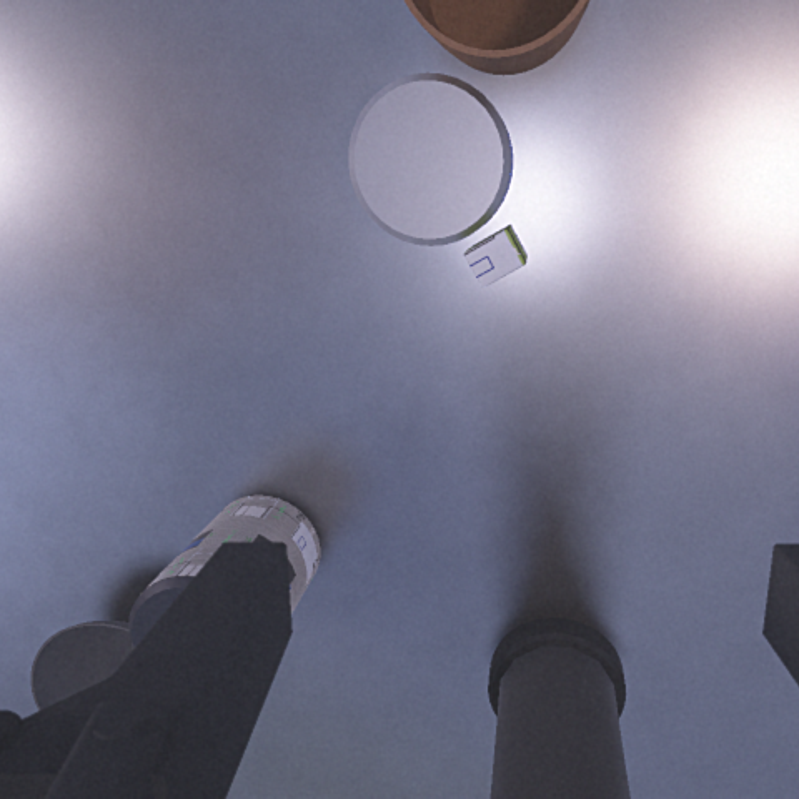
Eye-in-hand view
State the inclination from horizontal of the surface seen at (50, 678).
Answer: 58 degrees
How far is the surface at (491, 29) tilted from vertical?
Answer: 90 degrees
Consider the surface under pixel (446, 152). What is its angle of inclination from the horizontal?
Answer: 0 degrees
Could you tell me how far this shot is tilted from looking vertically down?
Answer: 20 degrees
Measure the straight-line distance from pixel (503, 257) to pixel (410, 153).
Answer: 7.2 cm
